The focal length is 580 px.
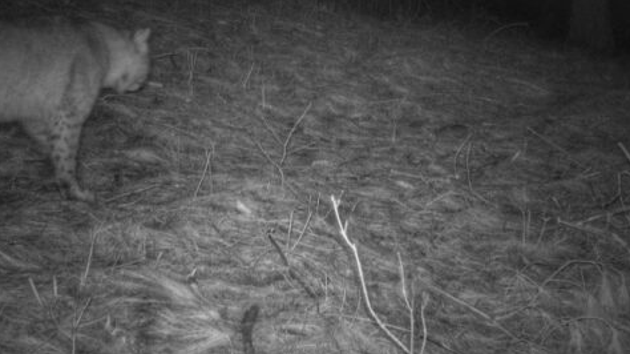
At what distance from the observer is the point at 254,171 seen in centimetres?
456

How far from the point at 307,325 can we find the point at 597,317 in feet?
5.33

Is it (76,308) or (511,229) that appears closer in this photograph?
(76,308)

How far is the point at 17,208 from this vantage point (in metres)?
3.79

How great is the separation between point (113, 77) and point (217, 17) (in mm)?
2959

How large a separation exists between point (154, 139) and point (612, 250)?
358cm

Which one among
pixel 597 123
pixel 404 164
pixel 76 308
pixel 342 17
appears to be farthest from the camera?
pixel 342 17

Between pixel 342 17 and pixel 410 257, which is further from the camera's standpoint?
pixel 342 17

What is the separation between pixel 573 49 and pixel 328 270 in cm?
809

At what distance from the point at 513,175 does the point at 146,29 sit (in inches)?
134

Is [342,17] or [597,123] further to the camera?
[342,17]

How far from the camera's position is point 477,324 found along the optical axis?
10.5 ft

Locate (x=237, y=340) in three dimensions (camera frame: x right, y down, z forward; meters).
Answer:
(-0.38, 0.80, 2.86)

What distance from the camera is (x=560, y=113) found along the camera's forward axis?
241 inches

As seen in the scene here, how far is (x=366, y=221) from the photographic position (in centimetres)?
410

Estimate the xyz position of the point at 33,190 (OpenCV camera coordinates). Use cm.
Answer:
(-197, 10, 407)

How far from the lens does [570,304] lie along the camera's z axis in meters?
3.46

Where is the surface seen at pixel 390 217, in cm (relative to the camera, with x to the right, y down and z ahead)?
(54, 29, 419)

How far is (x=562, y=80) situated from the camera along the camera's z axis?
299 inches

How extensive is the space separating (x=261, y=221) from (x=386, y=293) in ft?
3.34

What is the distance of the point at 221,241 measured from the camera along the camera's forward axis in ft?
12.1

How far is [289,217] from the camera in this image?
4.00m

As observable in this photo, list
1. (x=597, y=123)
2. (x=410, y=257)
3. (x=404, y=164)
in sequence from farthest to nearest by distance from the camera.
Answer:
(x=597, y=123), (x=404, y=164), (x=410, y=257)
